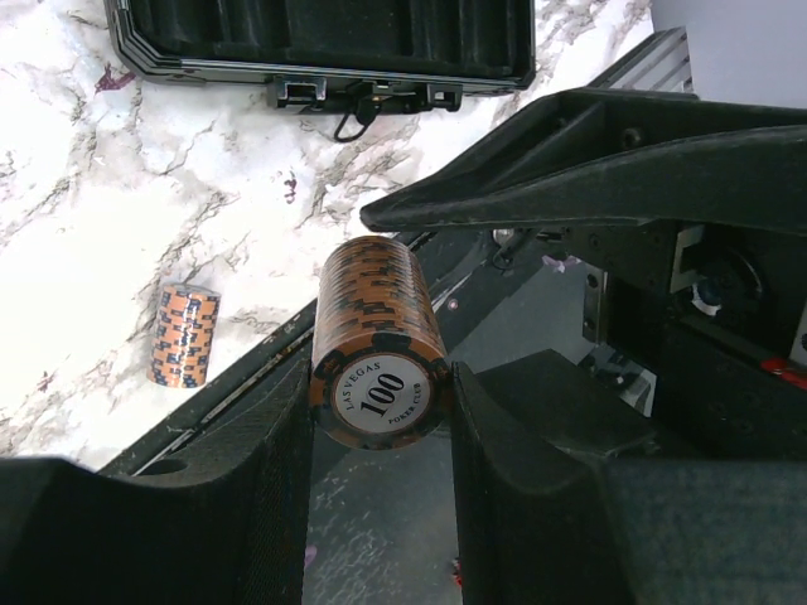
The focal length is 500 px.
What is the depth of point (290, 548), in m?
0.093
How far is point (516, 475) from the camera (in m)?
0.067
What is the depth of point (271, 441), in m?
0.088
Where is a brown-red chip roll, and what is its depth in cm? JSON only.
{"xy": [376, 333], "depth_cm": 12.6}
